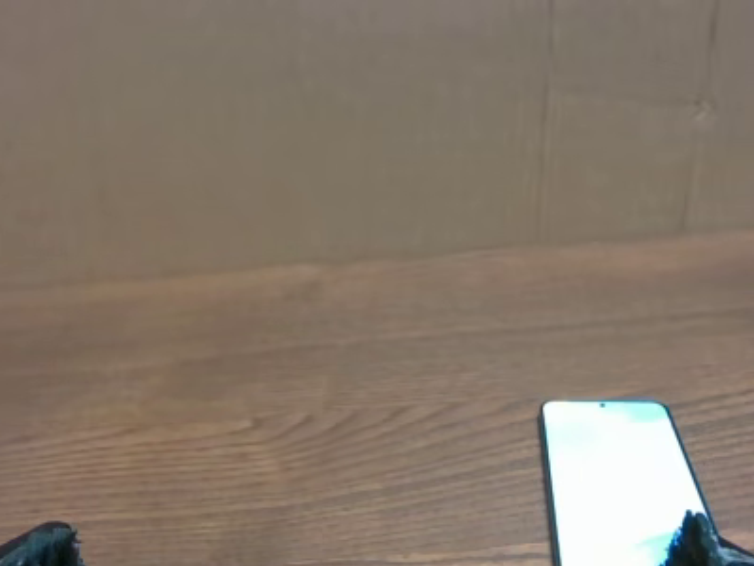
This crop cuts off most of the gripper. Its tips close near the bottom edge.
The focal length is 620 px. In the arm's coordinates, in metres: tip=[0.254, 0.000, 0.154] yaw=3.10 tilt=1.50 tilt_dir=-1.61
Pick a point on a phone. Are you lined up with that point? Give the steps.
Phone: at (619, 506)
Spot straight below the gripper: below the picture
Gap right in the picture ≈ 0.108 m
Gap up in the picture ≈ 0.153 m
Picture right, in the arm's axes = (cos(yaw), sin(yaw)) = (cos(3.10), sin(3.10)) = (-0.999, 0.042)
Picture up, in the arm's axes = (-sin(yaw), cos(yaw)) = (-0.042, -0.999)
Move = gap right × picture right + gap up × picture up = 0.108 × (-0.999, 0.042) + 0.153 × (-0.042, -0.999) = (-0.114, -0.148) m
Target = tip + move = (0.254, 0.000) + (-0.114, -0.148) = (0.140, -0.148) m
Distance to move = √((-0.114)² + (-0.148)²) = 0.187 m
Lined up (within 0.02 m)? 0.187 ≥ 0.02, so no
